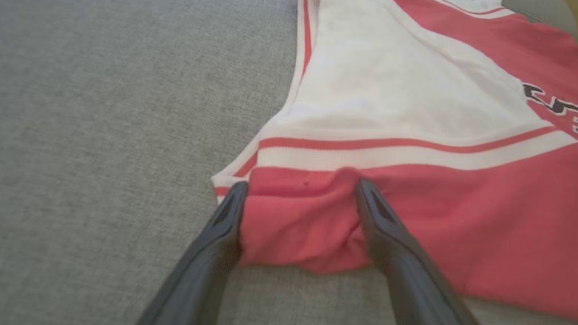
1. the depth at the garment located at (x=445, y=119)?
approx. 0.121 metres
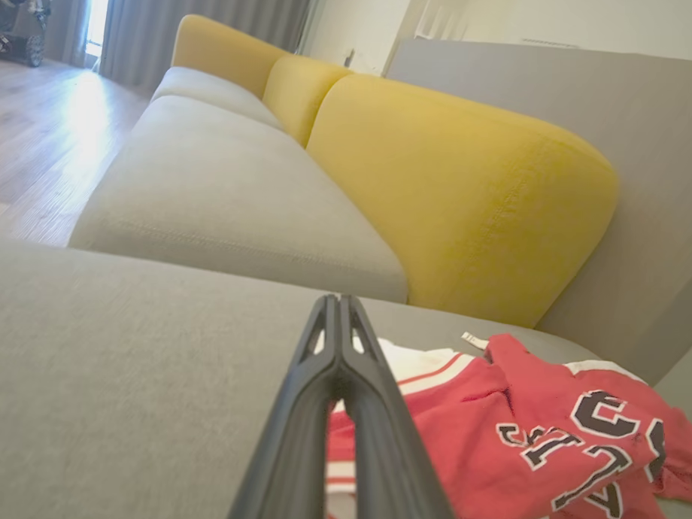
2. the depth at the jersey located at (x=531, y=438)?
approx. 0.245 metres
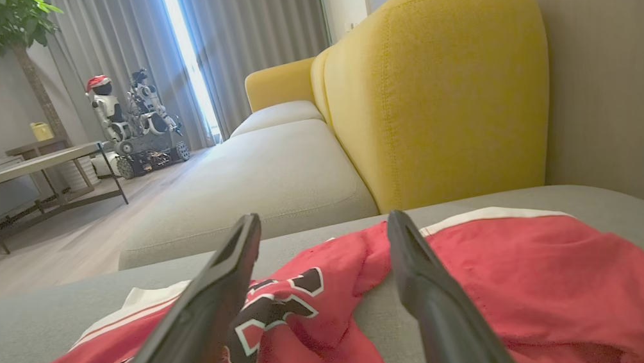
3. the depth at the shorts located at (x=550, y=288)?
approx. 0.207 metres
